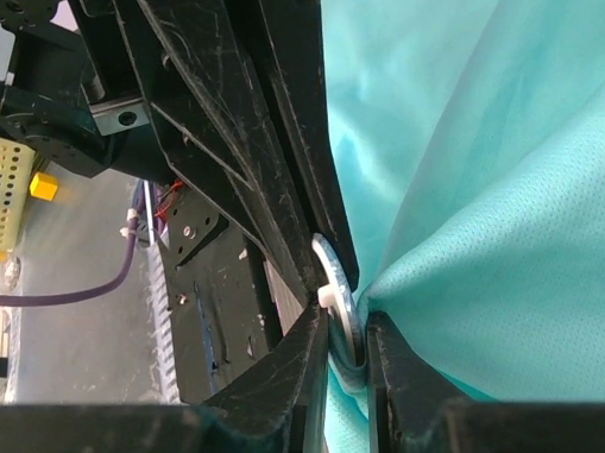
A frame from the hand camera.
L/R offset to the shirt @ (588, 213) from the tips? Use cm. 8.7cm right, approximately.
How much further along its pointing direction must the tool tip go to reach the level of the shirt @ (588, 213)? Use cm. 5.1cm ahead.
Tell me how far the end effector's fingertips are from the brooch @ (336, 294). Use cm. Around 1.5cm to the brooch @ (336, 294).
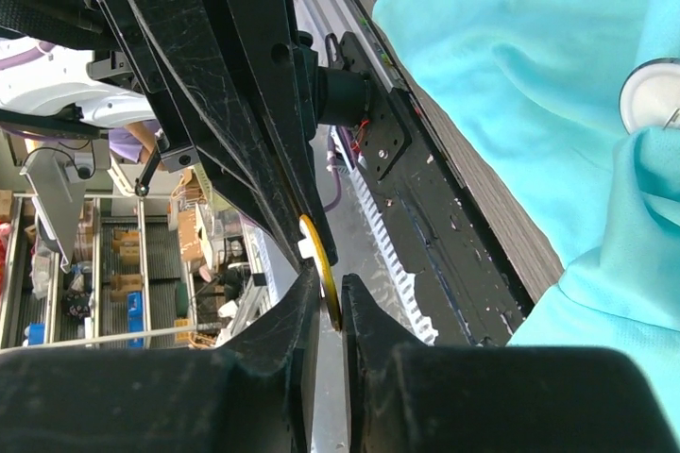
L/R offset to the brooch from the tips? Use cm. 12.5cm right, approximately.
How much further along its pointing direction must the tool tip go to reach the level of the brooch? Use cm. 4.8cm ahead.
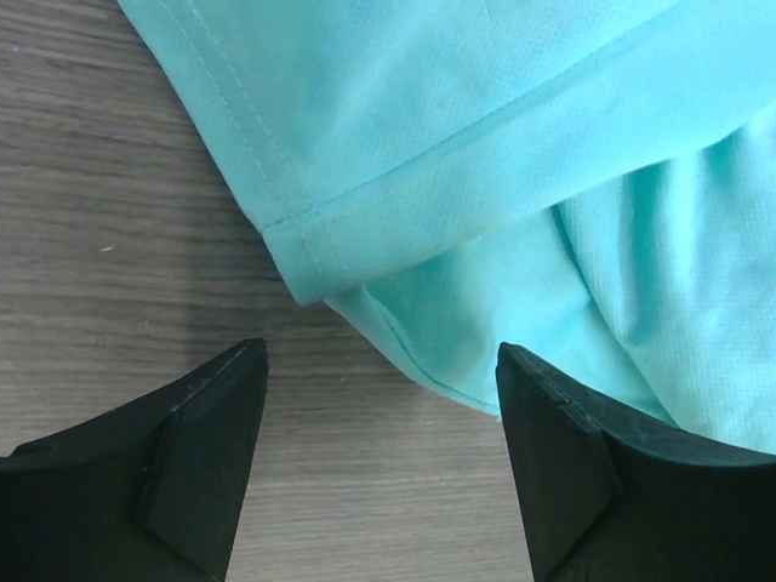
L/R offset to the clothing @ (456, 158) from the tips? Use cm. 2.0cm right, approximately.
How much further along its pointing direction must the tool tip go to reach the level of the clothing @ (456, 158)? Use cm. 2.9cm ahead.
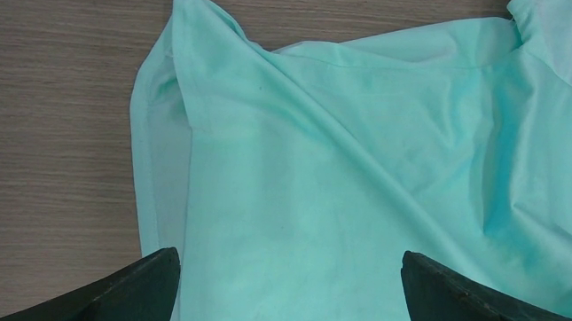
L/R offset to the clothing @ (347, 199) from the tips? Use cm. 4.9cm right, approximately.
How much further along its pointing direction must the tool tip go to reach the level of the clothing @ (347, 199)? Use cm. 14.5cm ahead.
